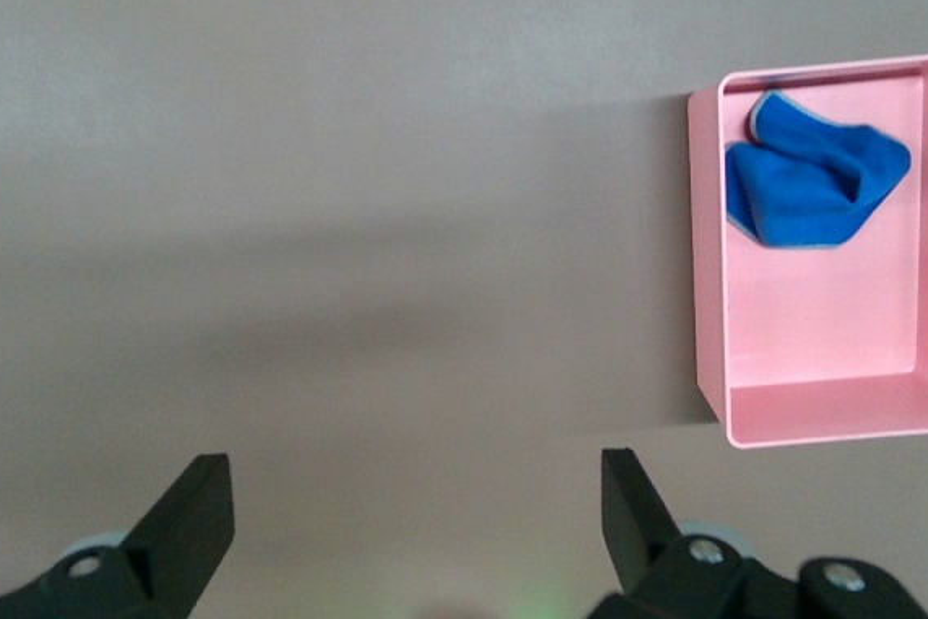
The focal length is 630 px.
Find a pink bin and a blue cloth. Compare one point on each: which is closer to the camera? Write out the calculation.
Pink bin: at (849, 341), depth ≈ 63.1 cm
Blue cloth: at (811, 179), depth ≈ 54.9 cm
Compare the depths: 54.9 < 63.1
Closer to the camera: blue cloth
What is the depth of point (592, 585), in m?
0.683
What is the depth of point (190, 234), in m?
0.623
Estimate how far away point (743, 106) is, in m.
0.595
